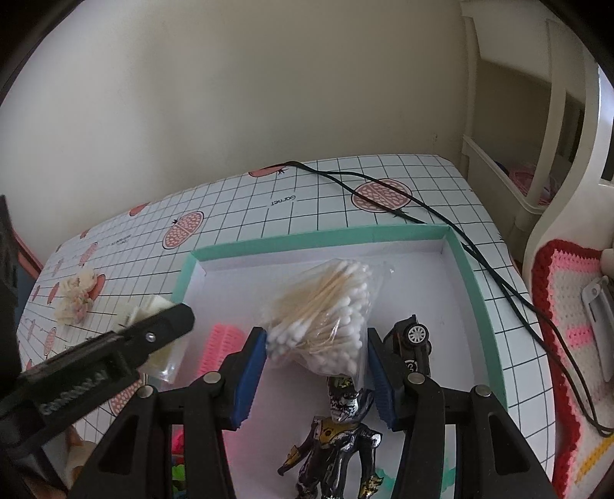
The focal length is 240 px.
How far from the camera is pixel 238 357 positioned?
0.088 m

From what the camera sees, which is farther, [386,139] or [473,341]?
[386,139]

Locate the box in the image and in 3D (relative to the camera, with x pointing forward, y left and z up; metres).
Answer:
[472, 284], at (0.133, -0.110, -0.009)

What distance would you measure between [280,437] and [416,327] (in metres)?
0.107

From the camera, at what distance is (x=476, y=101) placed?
0.780 ft

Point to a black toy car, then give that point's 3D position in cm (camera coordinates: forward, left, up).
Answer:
[413,342], at (11.4, -5.5, -3.8)

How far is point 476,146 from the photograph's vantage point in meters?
0.272

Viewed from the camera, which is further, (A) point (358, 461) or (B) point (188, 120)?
(B) point (188, 120)

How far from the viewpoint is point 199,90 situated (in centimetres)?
28.6

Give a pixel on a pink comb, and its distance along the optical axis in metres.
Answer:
[223,344], 0.144 metres

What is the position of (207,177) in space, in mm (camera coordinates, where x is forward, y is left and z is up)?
(433, 218, 196)

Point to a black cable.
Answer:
(439, 217)

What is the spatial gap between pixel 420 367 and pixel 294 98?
39.7cm

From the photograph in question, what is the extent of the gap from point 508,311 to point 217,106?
19.17 inches

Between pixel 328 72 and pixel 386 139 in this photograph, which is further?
pixel 386 139

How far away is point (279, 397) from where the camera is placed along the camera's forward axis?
5.44 inches

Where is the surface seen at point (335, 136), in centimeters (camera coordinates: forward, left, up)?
(36.2, -4.2, 23.2)

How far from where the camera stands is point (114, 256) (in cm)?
29.6

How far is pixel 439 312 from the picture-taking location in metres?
0.152

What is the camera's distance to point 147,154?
1.225 feet

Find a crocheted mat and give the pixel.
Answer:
(572, 346)

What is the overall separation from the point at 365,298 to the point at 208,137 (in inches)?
16.62
